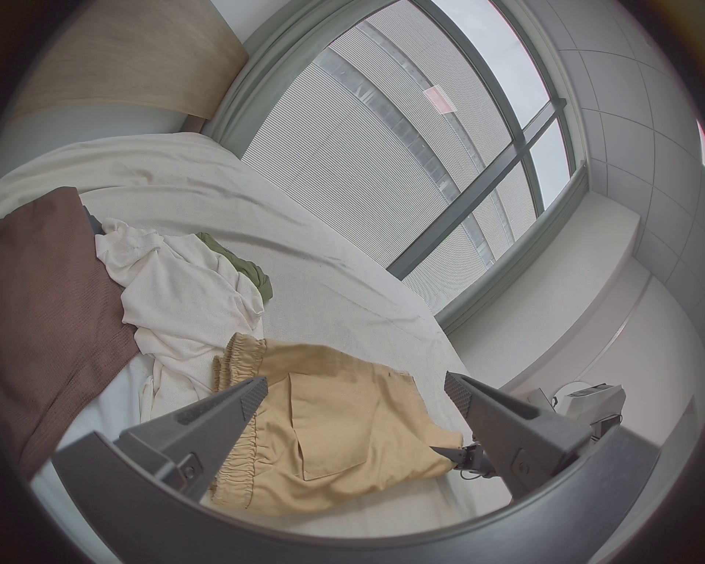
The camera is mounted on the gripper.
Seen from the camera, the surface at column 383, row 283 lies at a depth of 0.998 m.
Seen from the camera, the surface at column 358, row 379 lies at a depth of 0.302 m.
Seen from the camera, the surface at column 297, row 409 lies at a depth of 0.176 m.
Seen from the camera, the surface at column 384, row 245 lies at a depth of 1.399 m.
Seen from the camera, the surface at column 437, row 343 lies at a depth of 0.928 m.
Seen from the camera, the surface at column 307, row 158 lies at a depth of 0.945 m.
